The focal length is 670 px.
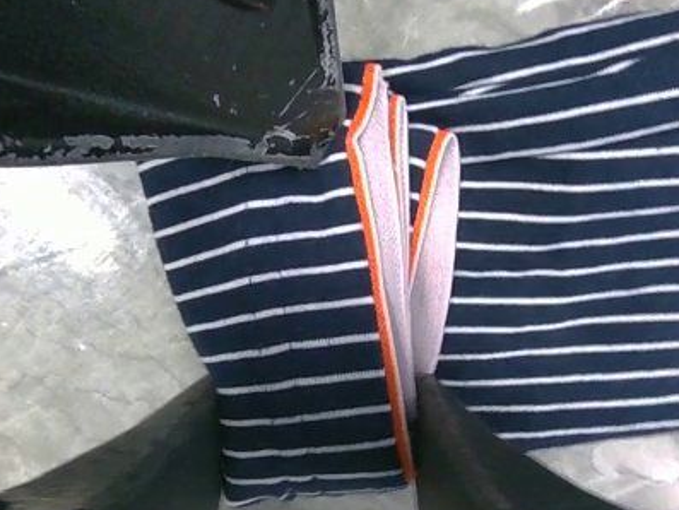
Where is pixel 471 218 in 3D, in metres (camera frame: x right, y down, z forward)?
(0.028, -0.008, 0.143)

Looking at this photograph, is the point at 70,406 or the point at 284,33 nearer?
the point at 284,33

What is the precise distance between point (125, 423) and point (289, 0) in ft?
0.325

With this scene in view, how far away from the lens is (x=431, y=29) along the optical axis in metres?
0.144

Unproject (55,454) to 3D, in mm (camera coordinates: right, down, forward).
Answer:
(-64, 45, 149)

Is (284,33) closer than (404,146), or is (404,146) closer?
(284,33)

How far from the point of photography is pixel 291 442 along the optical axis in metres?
0.131

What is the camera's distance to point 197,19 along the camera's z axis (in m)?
0.087

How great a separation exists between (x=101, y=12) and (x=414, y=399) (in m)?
0.089

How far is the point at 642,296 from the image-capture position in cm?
14.8

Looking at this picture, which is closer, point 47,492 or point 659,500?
point 47,492

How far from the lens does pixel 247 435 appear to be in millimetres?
132

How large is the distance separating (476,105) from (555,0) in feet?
0.096

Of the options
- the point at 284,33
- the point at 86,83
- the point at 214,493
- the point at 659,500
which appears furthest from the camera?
the point at 659,500

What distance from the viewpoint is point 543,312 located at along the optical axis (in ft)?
0.481

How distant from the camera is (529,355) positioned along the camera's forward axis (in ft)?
0.484

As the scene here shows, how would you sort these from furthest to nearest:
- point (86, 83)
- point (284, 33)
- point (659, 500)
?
point (659, 500) → point (284, 33) → point (86, 83)

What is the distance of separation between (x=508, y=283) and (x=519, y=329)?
1.1 centimetres

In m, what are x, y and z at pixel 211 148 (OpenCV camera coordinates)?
(-0.019, -0.016, 0.101)

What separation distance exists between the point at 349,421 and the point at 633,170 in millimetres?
80

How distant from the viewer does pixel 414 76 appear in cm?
14.1

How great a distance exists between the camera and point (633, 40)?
14.2 centimetres

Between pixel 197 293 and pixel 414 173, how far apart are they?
4.9 centimetres
